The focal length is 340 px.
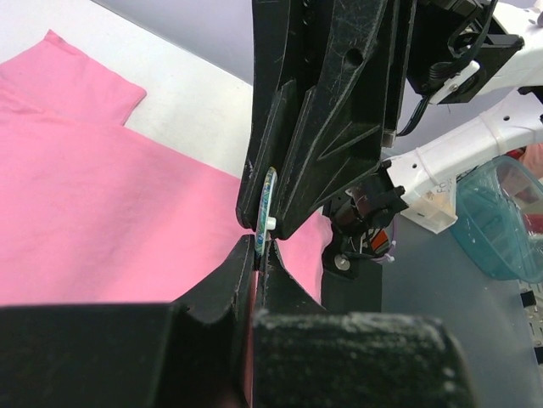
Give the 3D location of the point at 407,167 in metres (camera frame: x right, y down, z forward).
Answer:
(0.195, -0.056, 0.469)

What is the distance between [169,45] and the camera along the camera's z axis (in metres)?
0.666

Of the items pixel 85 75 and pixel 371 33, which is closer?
pixel 371 33

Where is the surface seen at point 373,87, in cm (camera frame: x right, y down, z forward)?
(5.1, -5.9, 16.3)

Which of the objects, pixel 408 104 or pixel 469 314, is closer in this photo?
pixel 469 314

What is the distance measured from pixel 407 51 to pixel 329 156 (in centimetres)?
6.8

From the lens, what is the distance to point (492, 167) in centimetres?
87.4

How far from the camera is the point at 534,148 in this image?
115.8cm

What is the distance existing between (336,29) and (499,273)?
2.391 feet

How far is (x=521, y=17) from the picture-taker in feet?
0.901

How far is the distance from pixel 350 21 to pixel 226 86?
1.886 ft

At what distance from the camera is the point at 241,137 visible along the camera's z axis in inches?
24.39

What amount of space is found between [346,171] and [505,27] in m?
0.210

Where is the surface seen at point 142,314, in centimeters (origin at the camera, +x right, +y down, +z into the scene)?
(-1.3, 1.1, 3.4)

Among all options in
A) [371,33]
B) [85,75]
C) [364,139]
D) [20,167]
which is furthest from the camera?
[85,75]

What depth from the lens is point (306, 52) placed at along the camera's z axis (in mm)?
169

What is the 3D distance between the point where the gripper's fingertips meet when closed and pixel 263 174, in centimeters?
3.2

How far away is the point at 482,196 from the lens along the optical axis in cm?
83.9

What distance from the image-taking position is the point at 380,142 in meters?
0.177

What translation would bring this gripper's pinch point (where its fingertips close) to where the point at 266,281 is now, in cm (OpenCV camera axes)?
(0.4, 0.4, -5.5)

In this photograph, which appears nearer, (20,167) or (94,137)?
(20,167)

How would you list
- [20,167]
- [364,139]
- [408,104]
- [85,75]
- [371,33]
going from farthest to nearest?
[408,104], [85,75], [20,167], [364,139], [371,33]

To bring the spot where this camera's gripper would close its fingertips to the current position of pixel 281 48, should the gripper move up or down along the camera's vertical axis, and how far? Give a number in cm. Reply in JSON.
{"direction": "up", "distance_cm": 9.1}

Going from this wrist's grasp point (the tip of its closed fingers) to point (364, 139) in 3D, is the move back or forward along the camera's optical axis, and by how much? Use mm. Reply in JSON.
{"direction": "forward", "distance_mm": 29}

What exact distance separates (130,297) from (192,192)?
0.178 metres

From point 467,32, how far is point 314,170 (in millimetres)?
190

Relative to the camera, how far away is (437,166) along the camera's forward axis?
449 mm
